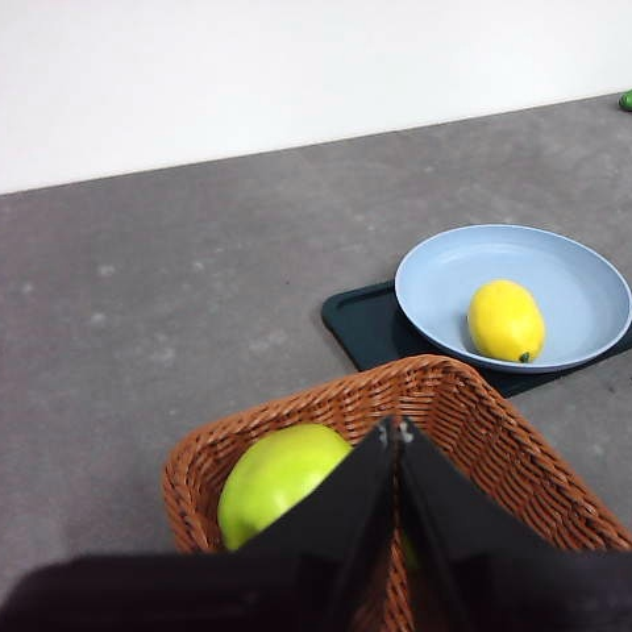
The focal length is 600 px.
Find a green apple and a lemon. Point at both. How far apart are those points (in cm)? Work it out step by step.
Green apple: pixel (285, 466), depth ≈ 29.4 cm
Lemon: pixel (507, 328), depth ≈ 45.4 cm
Offset across the image ≈ 15.4 cm
Depth offset = 45.4 − 29.4 = 16.0 cm
Straight-line distance = √(offset across the image² + depth offset²) = √(15.4² + 16.0²) = 22.2 cm
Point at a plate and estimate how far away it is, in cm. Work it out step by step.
Position in the image: (583, 296)
Edges: (398, 298), (631, 298)
Apparent span = 631 − 398 = 233 px
Physical span ≈ 20.6 cm
Depth = focal length × physical span ÷ apparent span = 600 × 20.6 ÷ 233 = 53.0 cm
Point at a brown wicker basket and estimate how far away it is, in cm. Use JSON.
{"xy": [493, 444], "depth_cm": 36.3}
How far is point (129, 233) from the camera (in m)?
0.61
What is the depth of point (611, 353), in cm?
50.2
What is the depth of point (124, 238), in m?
0.60
